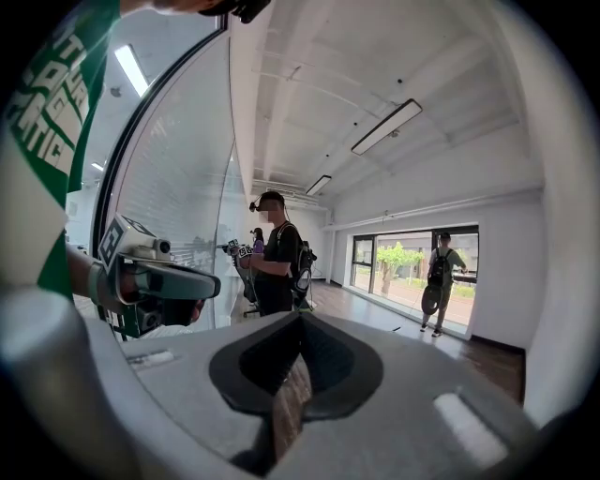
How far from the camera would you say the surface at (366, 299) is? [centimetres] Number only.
312.9
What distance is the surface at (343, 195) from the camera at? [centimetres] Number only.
422.6
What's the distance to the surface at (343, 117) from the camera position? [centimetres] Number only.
186.9
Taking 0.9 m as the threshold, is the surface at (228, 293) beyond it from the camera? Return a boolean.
true
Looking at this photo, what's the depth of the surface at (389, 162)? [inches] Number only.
100.8
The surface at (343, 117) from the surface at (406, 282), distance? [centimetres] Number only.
342.3
